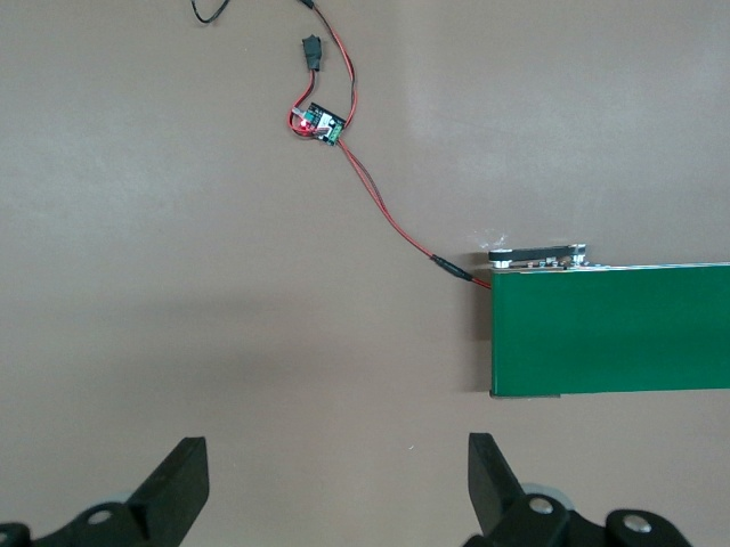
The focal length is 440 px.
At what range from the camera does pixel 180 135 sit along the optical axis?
22.08 inches

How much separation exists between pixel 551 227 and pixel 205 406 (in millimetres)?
524

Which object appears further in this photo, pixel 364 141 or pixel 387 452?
pixel 387 452

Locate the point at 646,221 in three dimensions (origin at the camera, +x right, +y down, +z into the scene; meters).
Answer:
(0.354, -0.073, 0.560)

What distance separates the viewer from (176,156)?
565 millimetres

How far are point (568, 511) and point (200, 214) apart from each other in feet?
1.83

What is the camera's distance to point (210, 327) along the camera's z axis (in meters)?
0.60

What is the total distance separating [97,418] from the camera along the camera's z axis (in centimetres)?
62.0

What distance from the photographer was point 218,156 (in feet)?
1.85

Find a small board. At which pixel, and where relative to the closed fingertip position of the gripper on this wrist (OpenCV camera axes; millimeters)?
(321, 121), offset (-48, -256, 379)

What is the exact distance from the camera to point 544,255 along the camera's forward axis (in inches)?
20.44

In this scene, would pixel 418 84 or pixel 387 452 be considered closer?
pixel 418 84

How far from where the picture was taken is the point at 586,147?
1.802 ft

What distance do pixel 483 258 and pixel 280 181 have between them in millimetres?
280

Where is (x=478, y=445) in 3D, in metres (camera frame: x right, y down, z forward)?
(0.035, 0.054, 0.142)

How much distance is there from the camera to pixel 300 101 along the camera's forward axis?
55.0 centimetres

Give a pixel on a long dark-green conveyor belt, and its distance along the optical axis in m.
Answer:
(610, 331), 0.512 m

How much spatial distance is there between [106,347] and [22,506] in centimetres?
28.0

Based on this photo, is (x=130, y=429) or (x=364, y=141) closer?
(x=364, y=141)
